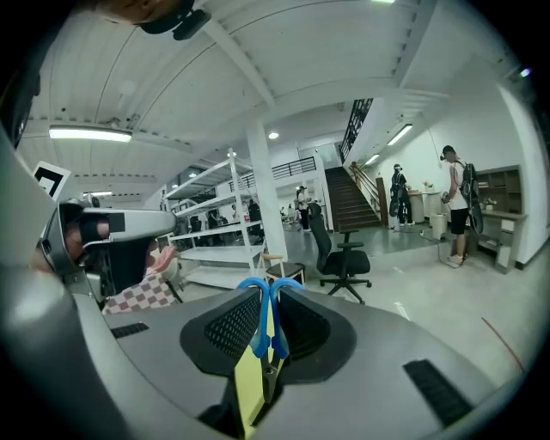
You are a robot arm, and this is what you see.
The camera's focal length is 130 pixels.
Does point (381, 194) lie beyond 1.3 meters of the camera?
Yep.
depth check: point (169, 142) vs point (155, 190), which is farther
Point (155, 190).
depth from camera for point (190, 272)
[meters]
2.30 meters.
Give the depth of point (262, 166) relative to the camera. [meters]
1.78 meters.
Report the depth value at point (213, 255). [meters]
1.87 meters.
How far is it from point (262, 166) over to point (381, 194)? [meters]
2.92 meters.
